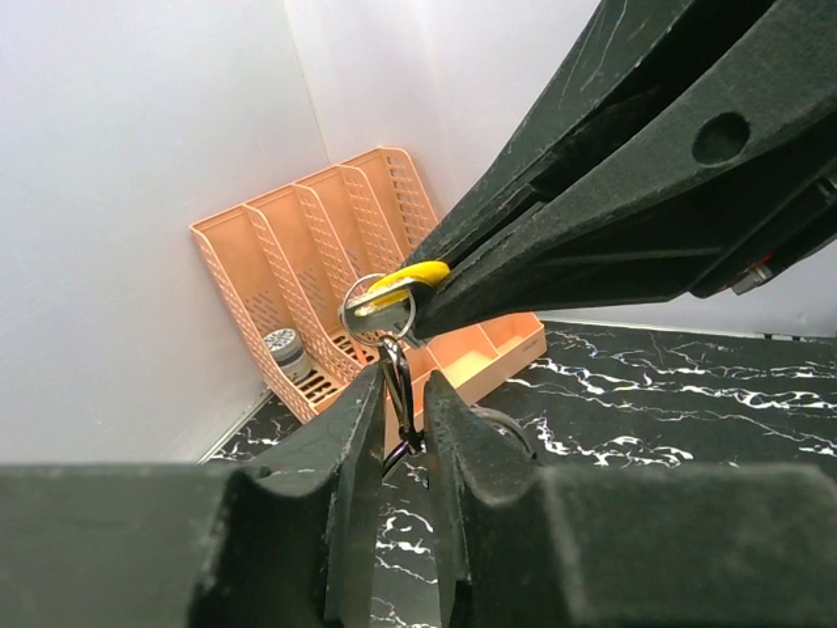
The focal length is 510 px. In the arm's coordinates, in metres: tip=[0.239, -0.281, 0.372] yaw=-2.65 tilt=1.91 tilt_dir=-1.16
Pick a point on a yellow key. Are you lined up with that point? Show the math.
Yellow key: pixel (412, 274)
Going straight down, the gripper lands at: (402, 382)
Offset right in the image ≈ 0.011 m
Offset up in the image ≈ -0.006 m (measured parallel to the ground, though from here the point appears above the landing spot)
Image right, in the arm's axes = (cos(yaw), sin(yaw)) = (cos(-2.65), sin(-2.65)) = (-0.882, -0.472)
Image up, in the arm's axes = (-sin(yaw), cos(yaw)) = (0.472, -0.882)
Move = offset right × image right + offset up × image up = 0.011 × (-0.882, -0.472) + (-0.006) × (0.472, -0.882) = (-0.013, 0.000) m
New position = tip + move = (0.239, -0.281) + (-0.013, 0.000) = (0.226, -0.281) m
Distance to move = √((-0.013)² + 0.000²) = 0.013 m
Lined up (within 0.02 m)? 0.013 < 0.02, so yes
